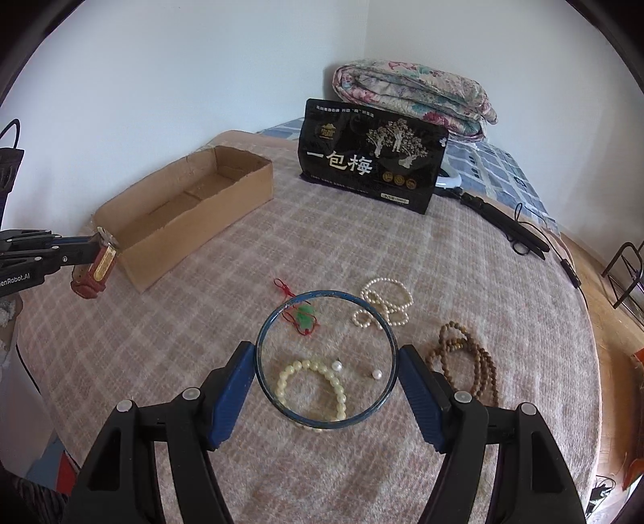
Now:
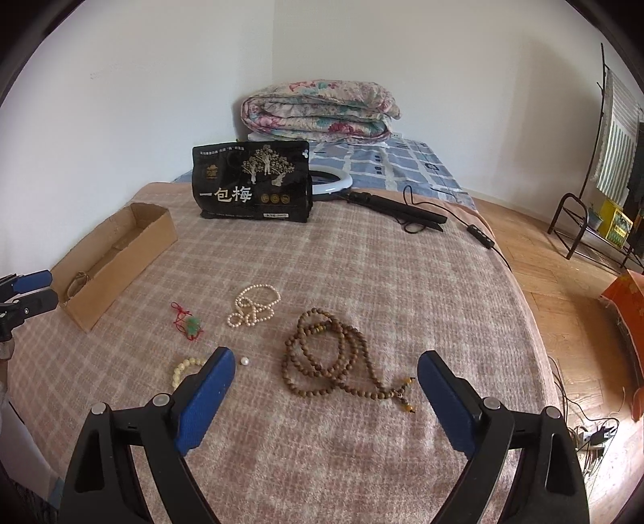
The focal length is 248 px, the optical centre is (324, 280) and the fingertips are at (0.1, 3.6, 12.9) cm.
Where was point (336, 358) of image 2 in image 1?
[471, 383]
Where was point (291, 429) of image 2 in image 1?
[420, 458]
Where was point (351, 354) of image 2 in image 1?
[483, 380]
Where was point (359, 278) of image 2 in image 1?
[485, 294]
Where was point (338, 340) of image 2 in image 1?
[474, 363]
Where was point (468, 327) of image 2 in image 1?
[562, 367]
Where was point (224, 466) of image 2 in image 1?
[337, 498]
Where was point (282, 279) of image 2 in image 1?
[411, 277]
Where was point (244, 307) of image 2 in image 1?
[373, 304]
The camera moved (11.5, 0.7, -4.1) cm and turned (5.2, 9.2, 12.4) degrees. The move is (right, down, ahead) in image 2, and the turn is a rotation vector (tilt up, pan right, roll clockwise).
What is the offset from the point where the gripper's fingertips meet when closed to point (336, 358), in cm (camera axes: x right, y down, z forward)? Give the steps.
Same point in image 1: (471, 383)
Lens distortion: too large to triangulate
Depth ≈ 25.0 cm
Right of the camera ≈ 1.3 cm
Down from the camera ≈ 8.2 cm
From the fingertips = (right, down, depth) - fingertips = (1.3, 8.2, 25.0) - (0.1, 3.6, 12.9) = (1.2, 4.6, 12.1) cm
Between the fingers? no
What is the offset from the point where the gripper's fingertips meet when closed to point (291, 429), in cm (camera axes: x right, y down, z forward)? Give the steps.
Same point in image 1: (420, 458)
Lens distortion: too large to triangulate
Depth ≈ 19.3 cm
Right of the camera ≈ -3.0 cm
Down from the camera ≈ 13.5 cm
From the fingertips = (right, down, depth) - fingertips = (-3.0, 13.5, 19.3) - (0.1, 3.6, 12.9) = (-3.1, 9.9, 6.4) cm
Between the fingers? no
